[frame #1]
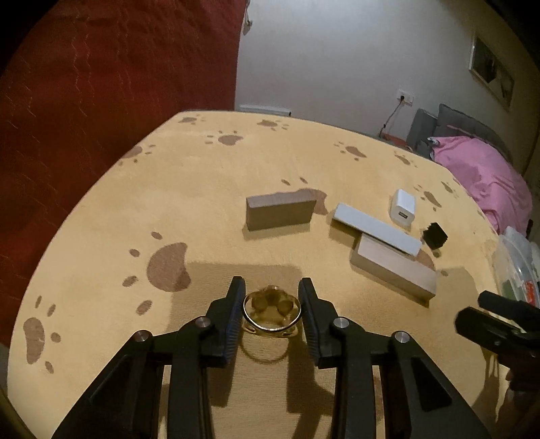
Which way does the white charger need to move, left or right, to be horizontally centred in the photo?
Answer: left
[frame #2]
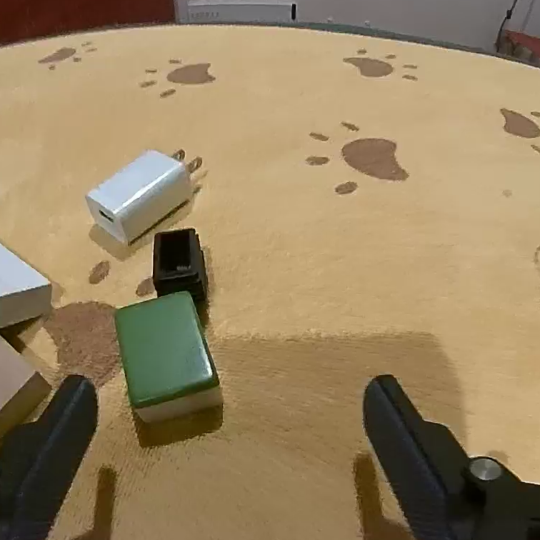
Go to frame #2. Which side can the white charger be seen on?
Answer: left
